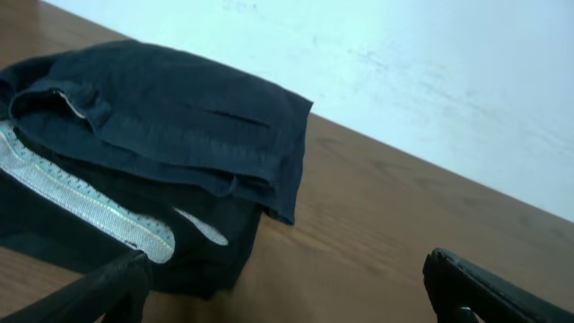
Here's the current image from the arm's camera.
From the fingertips, the distance to the cloth at (x=86, y=212) comes to 0.212 m.
Measured along the approach axis, the fingertips are short of the navy garment at (x=166, y=117) by 0.205 m.
The side of the gripper that the navy garment at (x=166, y=117) is on is the left.
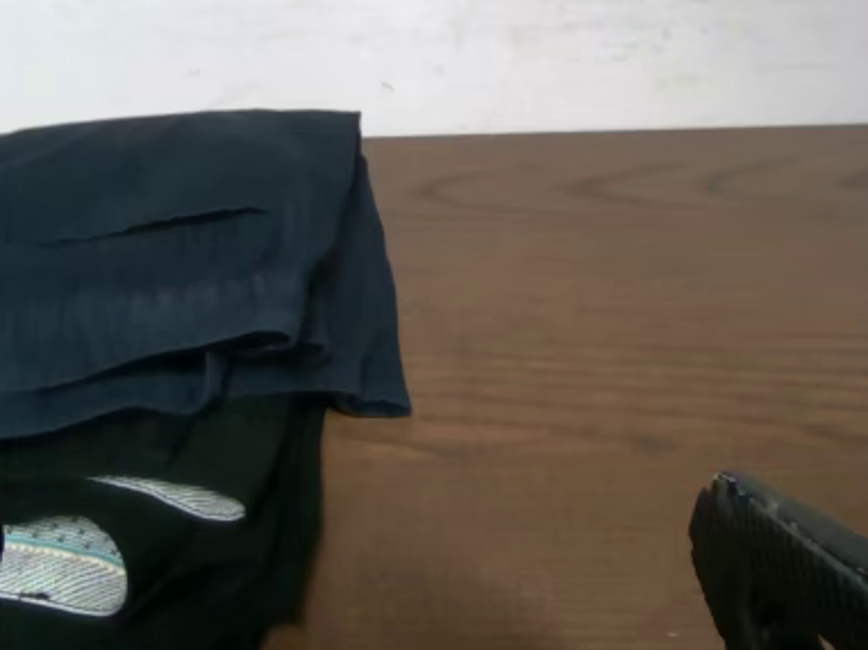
From the fingertips, the distance to the navy garment at (x=55, y=276) comes to 0.252 m.
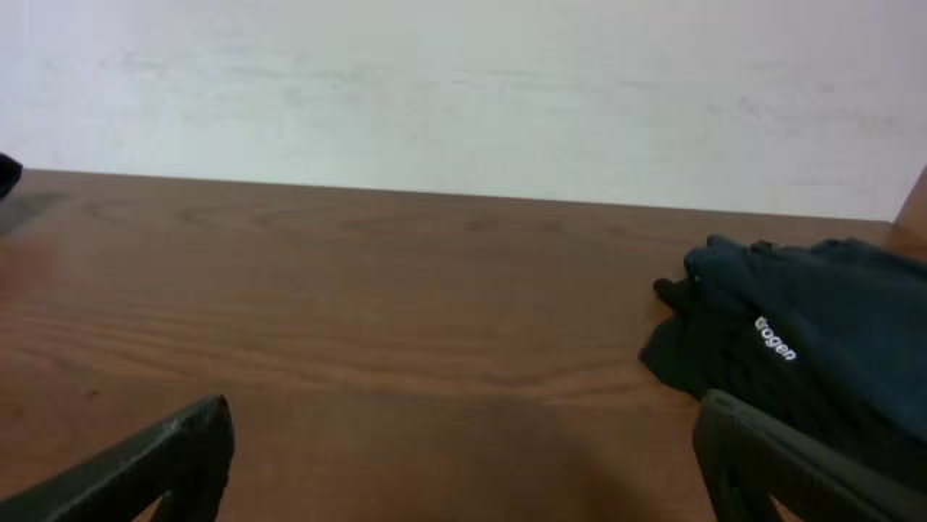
From the fingertips, the distance to the black garment at (x=793, y=332) comes to 0.319 m.
